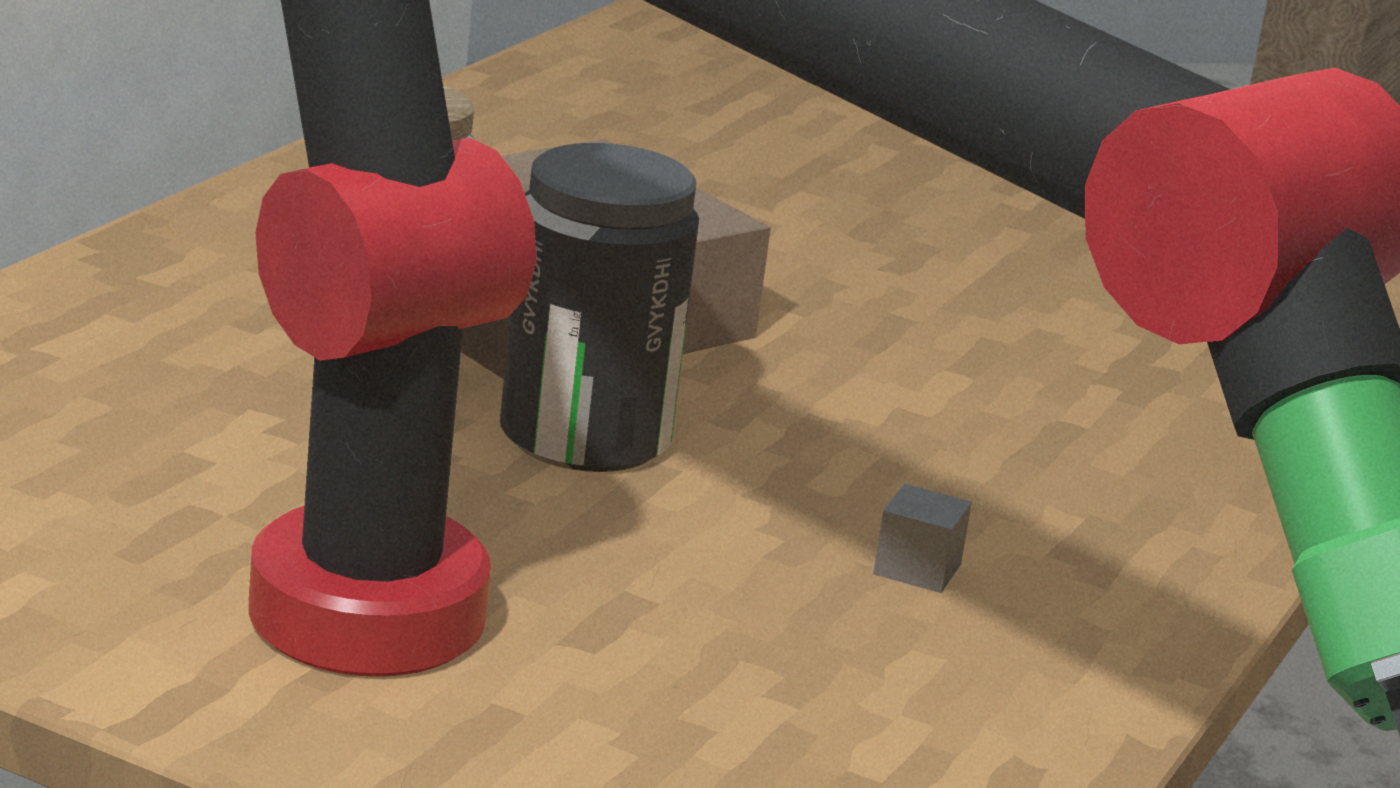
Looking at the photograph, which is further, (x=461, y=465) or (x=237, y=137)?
(x=237, y=137)

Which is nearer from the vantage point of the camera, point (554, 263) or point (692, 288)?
point (554, 263)

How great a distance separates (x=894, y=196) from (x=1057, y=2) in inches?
118.04

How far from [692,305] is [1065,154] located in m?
0.592

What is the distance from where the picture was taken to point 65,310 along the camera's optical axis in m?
1.485

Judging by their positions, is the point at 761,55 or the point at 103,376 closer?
the point at 761,55

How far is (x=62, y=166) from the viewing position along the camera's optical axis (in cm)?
178.8

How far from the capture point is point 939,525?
1.303 m

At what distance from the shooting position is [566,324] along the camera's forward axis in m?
1.351

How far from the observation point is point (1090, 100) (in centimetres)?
93.2

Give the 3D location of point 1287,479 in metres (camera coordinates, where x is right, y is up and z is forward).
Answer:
(0.179, -0.026, 0.887)

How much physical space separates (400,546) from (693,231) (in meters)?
0.250

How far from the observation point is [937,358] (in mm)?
1560

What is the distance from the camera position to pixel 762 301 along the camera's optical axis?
5.263 feet

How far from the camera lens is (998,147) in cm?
95.3

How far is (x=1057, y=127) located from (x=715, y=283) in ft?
1.947

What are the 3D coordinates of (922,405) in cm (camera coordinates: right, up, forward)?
(11.5, -0.6, 150.2)
